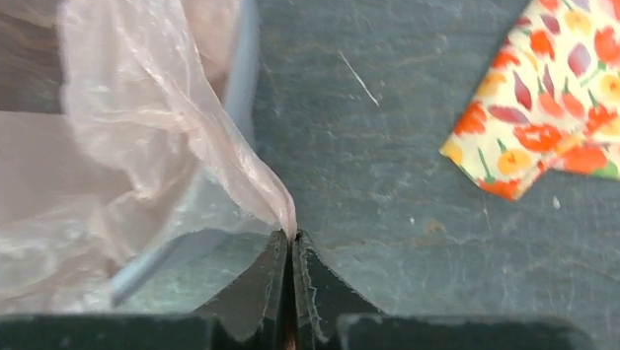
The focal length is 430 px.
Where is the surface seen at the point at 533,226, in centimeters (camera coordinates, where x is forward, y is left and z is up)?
(42.2, -21.9, -5.0)

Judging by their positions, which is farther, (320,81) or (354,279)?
(320,81)

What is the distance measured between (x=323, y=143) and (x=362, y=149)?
1.57 inches

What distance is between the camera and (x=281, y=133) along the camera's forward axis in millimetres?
433

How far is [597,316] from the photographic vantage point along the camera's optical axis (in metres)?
0.41

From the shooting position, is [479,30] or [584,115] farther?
[479,30]

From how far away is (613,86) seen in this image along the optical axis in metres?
0.41

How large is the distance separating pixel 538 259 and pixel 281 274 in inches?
15.48

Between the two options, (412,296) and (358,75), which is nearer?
(412,296)

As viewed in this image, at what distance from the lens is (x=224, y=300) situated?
0.277ft

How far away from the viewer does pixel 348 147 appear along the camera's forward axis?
432 mm

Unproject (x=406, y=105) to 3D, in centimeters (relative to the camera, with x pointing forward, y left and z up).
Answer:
(44.0, -9.7, 7.0)

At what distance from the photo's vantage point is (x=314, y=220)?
41.9 centimetres

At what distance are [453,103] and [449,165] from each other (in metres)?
0.07

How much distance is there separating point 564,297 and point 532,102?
0.19 meters

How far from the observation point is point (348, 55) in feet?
1.47

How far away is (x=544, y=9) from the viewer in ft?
1.40

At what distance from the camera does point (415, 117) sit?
43.8 cm

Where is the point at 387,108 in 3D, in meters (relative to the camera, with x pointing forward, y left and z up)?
(0.439, -0.078, 0.067)

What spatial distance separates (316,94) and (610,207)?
1.023ft

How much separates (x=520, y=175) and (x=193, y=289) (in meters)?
0.31
